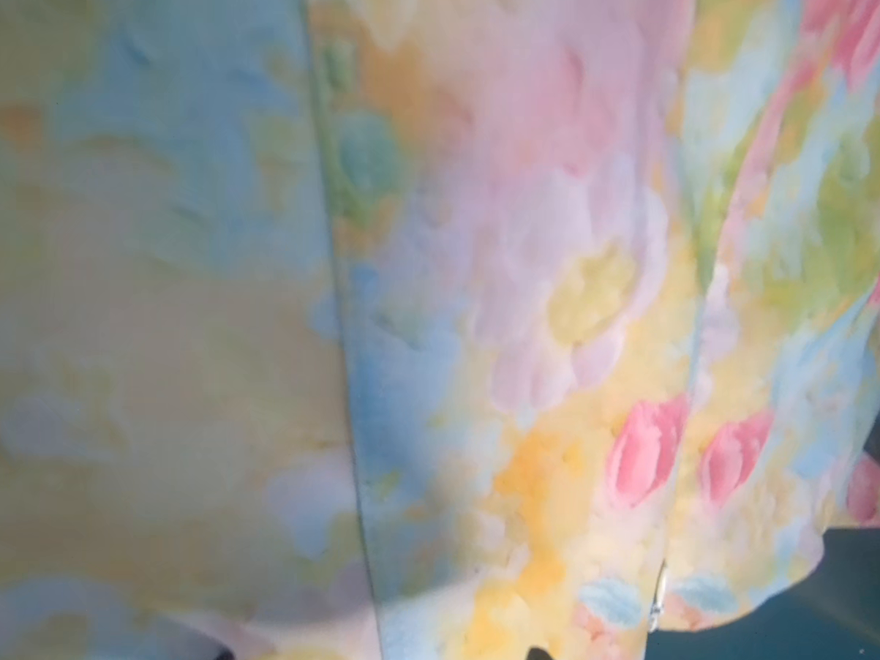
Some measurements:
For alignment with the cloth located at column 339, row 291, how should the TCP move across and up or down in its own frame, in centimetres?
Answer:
left by 0.7 cm, up by 6.2 cm
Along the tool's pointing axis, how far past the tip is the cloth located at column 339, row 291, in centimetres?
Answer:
1.2 cm
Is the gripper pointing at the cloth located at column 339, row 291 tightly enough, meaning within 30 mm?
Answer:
nope
